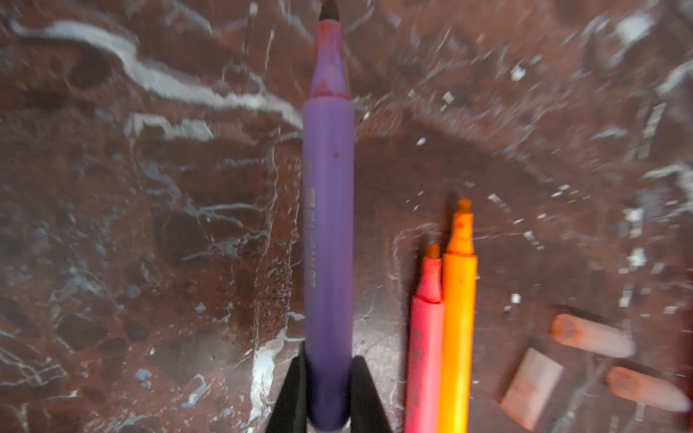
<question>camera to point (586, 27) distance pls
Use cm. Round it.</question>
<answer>around 16 cm</answer>
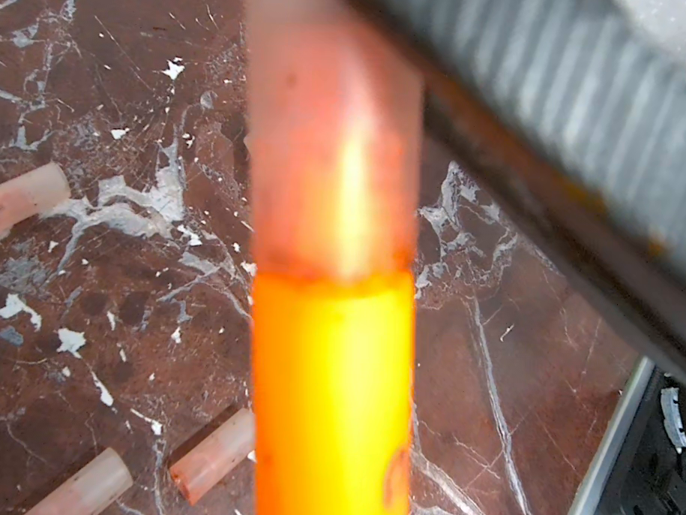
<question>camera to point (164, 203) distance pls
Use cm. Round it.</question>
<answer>around 24 cm</answer>
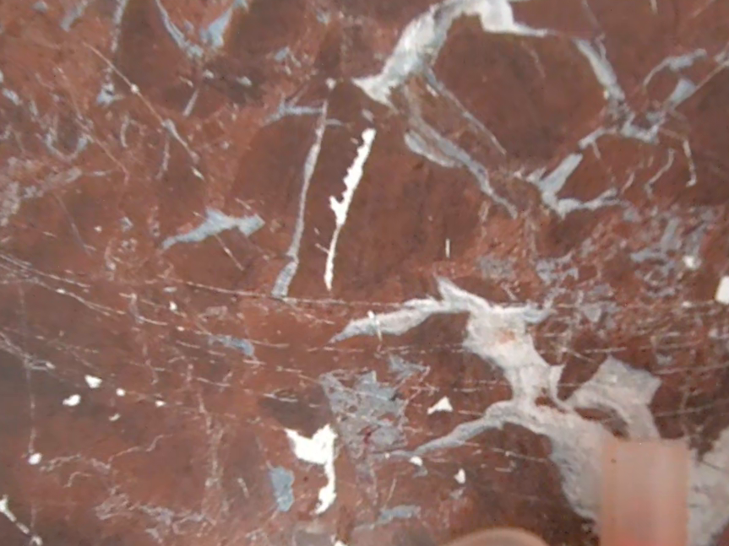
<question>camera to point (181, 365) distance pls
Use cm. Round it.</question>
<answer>around 13 cm</answer>
